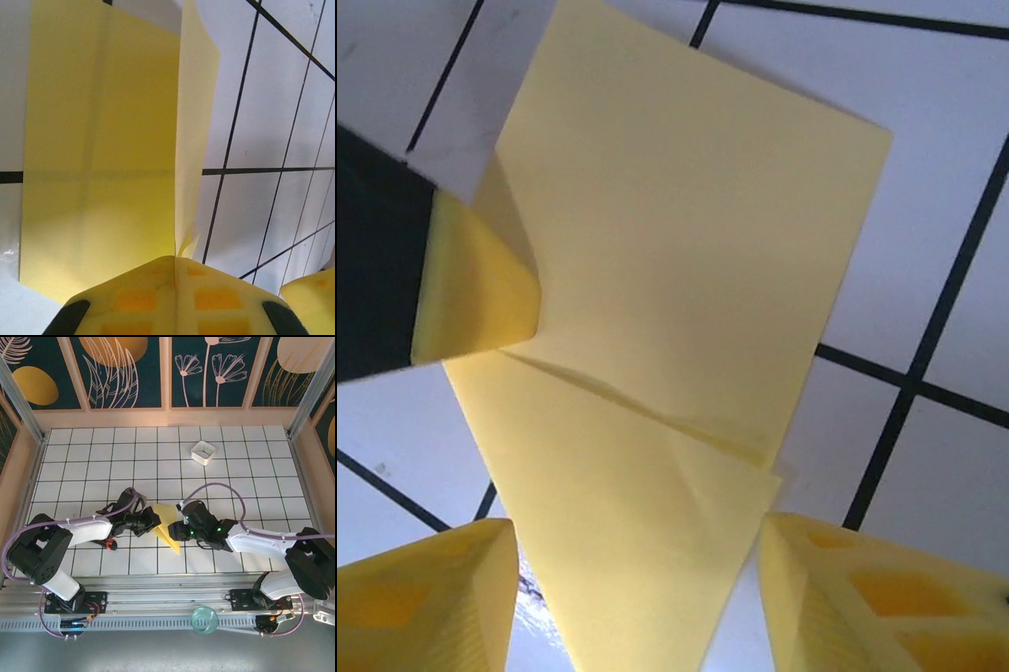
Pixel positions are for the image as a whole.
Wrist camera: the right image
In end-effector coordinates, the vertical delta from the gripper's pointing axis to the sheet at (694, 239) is 25 mm up.
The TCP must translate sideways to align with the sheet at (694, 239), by 19 mm right.
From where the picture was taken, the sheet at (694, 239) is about 169 mm away.
